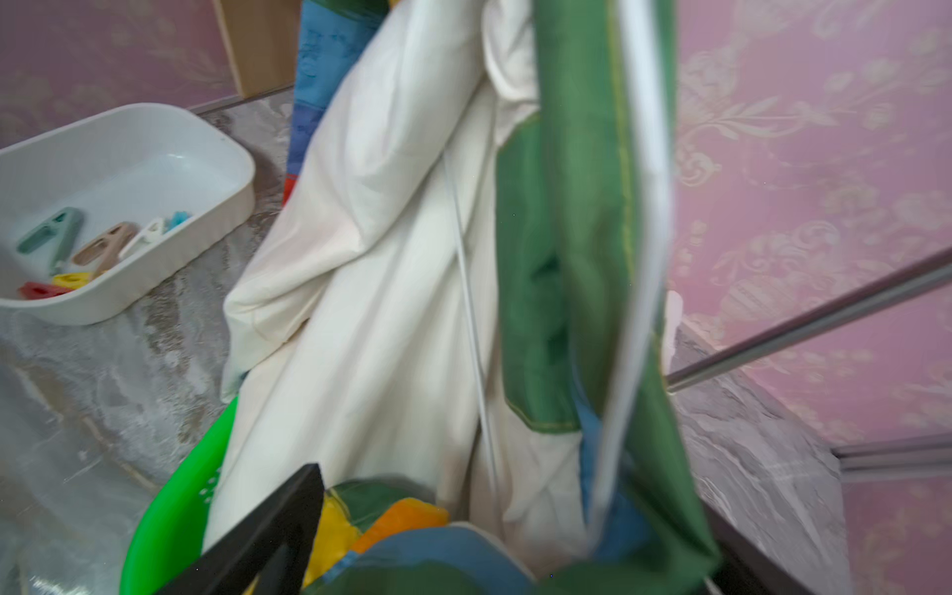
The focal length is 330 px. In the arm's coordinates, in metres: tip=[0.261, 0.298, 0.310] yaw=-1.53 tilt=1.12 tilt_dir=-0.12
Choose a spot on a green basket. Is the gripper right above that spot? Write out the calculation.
Green basket: at (166, 540)
Where the gripper would land: (382, 529)
Gap right in the picture ≈ -0.139 m
Gap up in the picture ≈ -0.011 m
Picture right, in the arm's axes = (cos(yaw), sin(yaw)) = (cos(-1.53), sin(-1.53)) = (0.041, -0.999)
Picture up, in the arm's axes = (-sin(yaw), cos(yaw)) = (0.999, 0.041)
Move = gap right · picture right + gap up · picture up = -0.139 · (0.041, -0.999) + (-0.011) · (0.999, 0.041) = (-0.017, 0.138) m
New position = tip + move = (0.261, 0.298) + (-0.017, 0.138) = (0.244, 0.436) m
Length of the move = √((-0.017)² + 0.138²) = 0.139 m
Lined up (within 0.02 m)? 0.139 ≥ 0.02, so no
